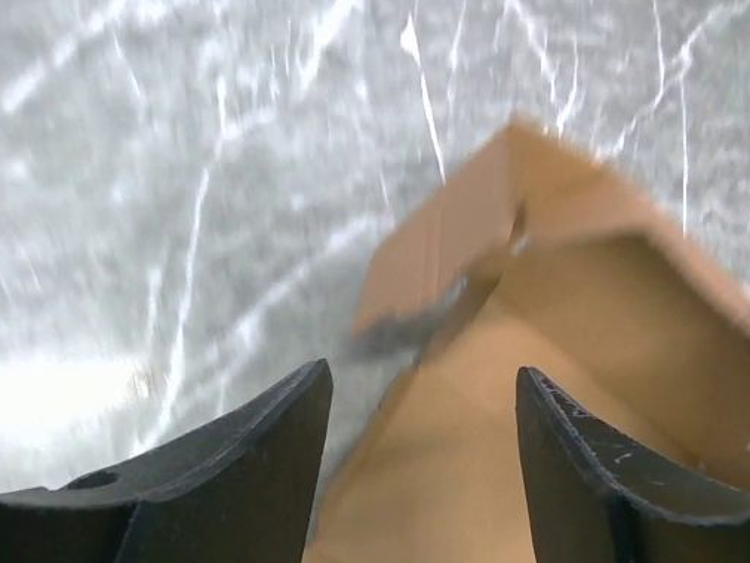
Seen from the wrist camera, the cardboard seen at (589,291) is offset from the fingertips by 0.070 m right.
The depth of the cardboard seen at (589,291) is 0.262 m.
